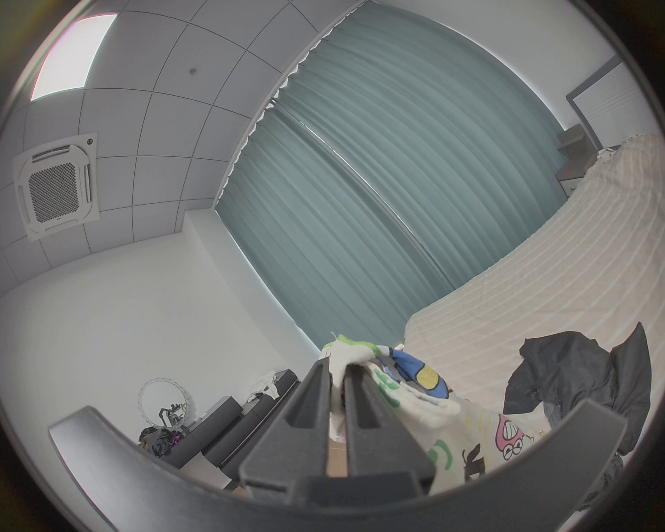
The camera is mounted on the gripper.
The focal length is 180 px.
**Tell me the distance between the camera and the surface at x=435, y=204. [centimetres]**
approximately 120 centimeters

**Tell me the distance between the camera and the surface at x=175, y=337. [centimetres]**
approximately 144 centimeters

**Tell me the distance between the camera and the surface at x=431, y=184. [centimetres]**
approximately 117 centimeters

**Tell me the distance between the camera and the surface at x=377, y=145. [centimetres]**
approximately 126 centimeters

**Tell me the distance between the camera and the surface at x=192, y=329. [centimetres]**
approximately 160 centimeters

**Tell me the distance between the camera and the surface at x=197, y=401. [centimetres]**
approximately 122 centimeters

